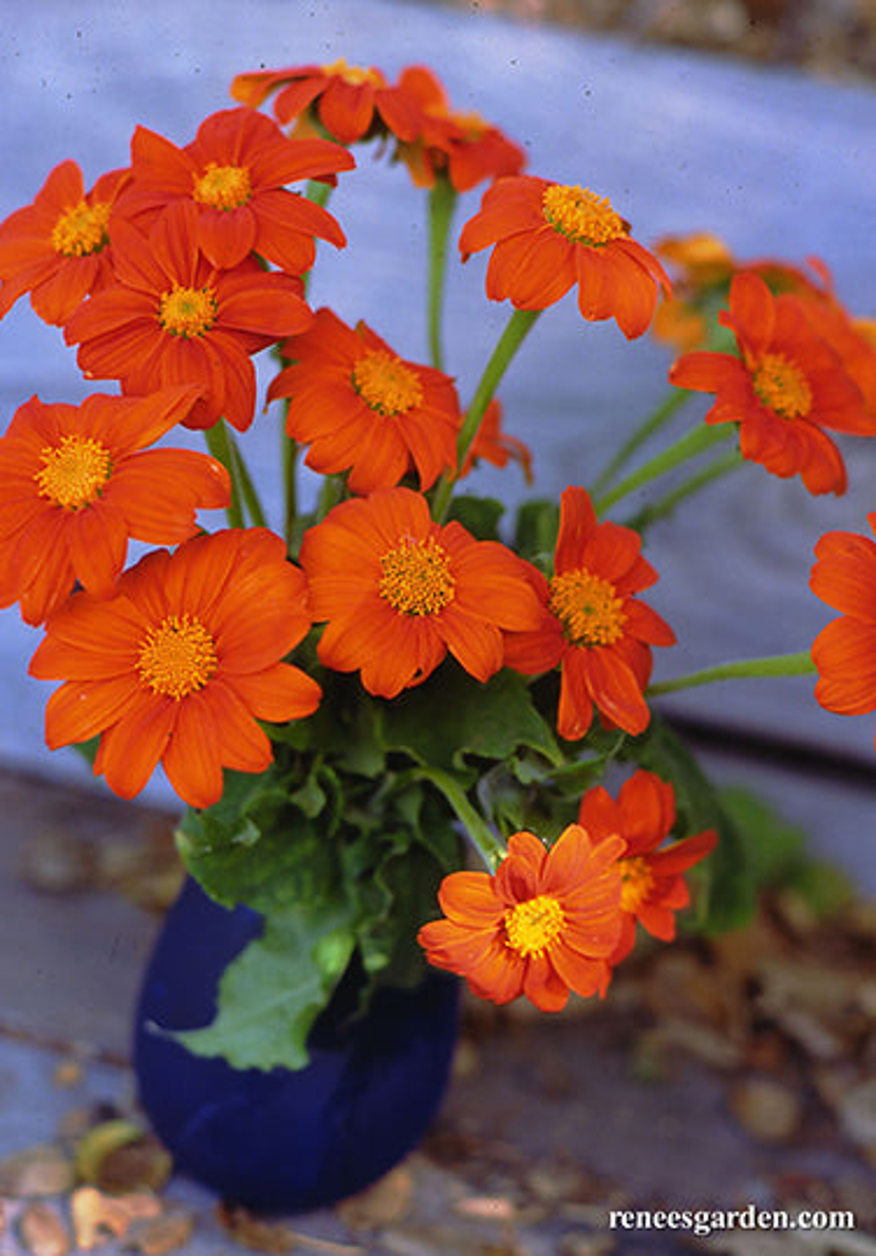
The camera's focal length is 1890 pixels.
From the camera's viewpoint, the closer of the green leaf seen at (278, 989) and the orange daisy-like bloom seen at (182, 665) is the orange daisy-like bloom.
In the real scene, the fallen leaf seen at (122, 1159) and the orange daisy-like bloom seen at (182, 665) are separated by 28.9 centimetres, point to point.
The yellow flower center seen at (178, 658) appears at a camera distance of 46.3 centimetres.
The camera sees the blue vase seen at (278, 1103) at a depth of 60.7 centimetres.
The estimated depth of the green stem seen at (483, 399) from the camera is 52.4 centimetres.
Straight-line distance, the yellow flower center seen at (178, 658) to the blue vase seen at (278, 1103): 20.5 centimetres.
As for the fallen leaf seen at (122, 1159) and the surface at (334, 830), the farther away is the fallen leaf seen at (122, 1159).
